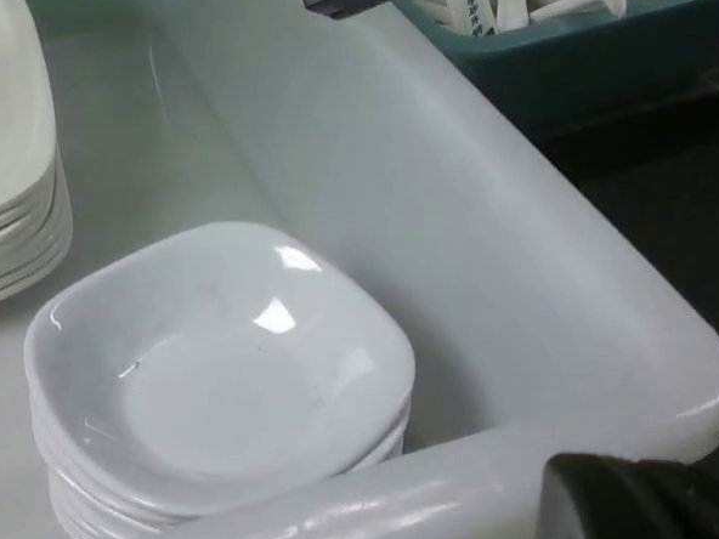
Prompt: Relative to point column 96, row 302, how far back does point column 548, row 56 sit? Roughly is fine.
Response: 0.15 metres.

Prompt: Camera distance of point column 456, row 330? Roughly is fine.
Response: 0.42 metres.

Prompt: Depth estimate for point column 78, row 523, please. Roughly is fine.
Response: 0.38 metres.

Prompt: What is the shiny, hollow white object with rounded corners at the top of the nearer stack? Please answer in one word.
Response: Bowl

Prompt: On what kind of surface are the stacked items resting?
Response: They are resting on the smooth, pale floor of a tub with raised sides.

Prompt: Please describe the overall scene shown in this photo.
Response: A stack of glossy white dishes with rounded corners sits inside a large, pale tub, with another stack partly visible at the left edge. Beyond the tub's wall, a teal container holds a number of slender white items. Dark objects, possibly parts of the gripper, appear at the top and in the lower right corner.

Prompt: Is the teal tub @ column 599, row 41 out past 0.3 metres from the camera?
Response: Yes.

